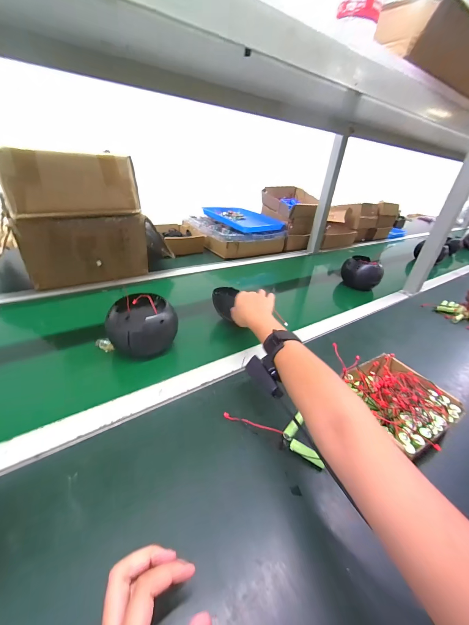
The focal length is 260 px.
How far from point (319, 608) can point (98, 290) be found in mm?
762

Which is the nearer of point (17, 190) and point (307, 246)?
point (17, 190)

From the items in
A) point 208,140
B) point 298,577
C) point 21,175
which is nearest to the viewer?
point 298,577

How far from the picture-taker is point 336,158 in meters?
0.98

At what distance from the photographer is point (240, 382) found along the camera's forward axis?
44.1 cm

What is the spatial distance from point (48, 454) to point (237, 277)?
0.85 meters

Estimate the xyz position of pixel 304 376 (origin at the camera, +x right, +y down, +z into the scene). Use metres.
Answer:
(0.088, 0.080, 0.320)

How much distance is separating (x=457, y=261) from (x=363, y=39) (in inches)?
71.27

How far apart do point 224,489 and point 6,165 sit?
2.379 feet

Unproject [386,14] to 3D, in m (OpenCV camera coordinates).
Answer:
(0.246, -0.484, 0.415)

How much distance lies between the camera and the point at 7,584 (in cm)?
22.9

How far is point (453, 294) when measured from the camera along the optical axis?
88.6cm

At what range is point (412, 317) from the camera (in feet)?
2.51

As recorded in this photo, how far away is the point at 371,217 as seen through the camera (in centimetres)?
141.1

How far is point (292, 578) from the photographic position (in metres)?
0.25

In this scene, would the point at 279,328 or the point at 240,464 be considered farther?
the point at 279,328

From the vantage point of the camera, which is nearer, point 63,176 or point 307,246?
point 63,176

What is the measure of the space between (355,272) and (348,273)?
0.03 meters

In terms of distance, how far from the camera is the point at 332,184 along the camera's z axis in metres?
1.03

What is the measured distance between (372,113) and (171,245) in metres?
0.81

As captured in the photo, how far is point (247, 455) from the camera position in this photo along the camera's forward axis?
1.139 ft

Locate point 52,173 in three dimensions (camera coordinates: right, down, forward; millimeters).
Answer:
(-410, -315, 578)

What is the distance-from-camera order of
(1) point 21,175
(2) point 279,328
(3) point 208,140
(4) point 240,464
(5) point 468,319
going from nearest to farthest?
(4) point 240,464, (2) point 279,328, (1) point 21,175, (5) point 468,319, (3) point 208,140
